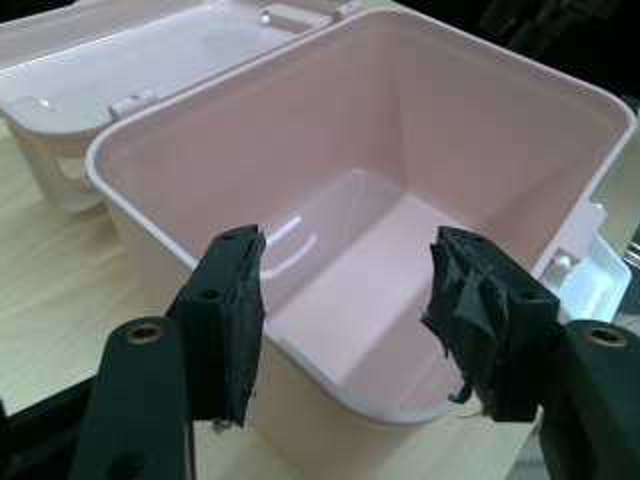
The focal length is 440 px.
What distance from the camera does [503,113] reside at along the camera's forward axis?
26.3 centimetres

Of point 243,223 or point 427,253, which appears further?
point 427,253

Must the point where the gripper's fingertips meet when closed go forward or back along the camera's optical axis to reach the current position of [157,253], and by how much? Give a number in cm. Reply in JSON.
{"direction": "forward", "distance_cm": 3.2}

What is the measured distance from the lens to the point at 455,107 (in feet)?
0.921

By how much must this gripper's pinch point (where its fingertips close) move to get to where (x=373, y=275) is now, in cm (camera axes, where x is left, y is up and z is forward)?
(-2.8, -1.6, 17.7)

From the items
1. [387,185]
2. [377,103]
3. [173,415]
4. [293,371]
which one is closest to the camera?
[173,415]

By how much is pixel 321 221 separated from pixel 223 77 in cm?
13.8

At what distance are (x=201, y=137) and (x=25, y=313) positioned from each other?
0.508 feet

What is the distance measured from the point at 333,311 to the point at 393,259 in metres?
0.060

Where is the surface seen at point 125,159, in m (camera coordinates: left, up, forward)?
(0.081, 0.034, 0.178)

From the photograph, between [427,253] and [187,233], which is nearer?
[187,233]

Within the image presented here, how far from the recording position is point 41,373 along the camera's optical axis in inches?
9.08

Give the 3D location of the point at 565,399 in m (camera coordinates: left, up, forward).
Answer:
(-0.039, -0.025, 0.069)

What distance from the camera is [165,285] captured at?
17.1cm

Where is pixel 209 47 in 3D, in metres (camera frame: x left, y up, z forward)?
(0.079, 0.137, 0.306)

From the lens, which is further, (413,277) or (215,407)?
(413,277)

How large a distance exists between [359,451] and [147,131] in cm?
14.9

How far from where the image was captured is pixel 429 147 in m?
0.310

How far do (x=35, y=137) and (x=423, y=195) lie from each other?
254 mm

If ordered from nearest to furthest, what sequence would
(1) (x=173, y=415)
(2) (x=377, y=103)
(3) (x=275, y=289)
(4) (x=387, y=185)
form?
1. (1) (x=173, y=415)
2. (3) (x=275, y=289)
3. (2) (x=377, y=103)
4. (4) (x=387, y=185)

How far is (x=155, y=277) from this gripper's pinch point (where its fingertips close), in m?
0.098

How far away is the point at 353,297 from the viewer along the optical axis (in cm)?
27.8

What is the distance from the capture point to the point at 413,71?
283 millimetres

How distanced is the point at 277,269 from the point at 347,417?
0.176 m

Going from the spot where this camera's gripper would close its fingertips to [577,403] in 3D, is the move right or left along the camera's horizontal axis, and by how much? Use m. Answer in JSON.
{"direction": "right", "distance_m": 0.030}

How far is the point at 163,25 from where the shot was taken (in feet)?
1.057

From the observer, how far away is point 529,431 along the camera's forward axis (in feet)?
0.771
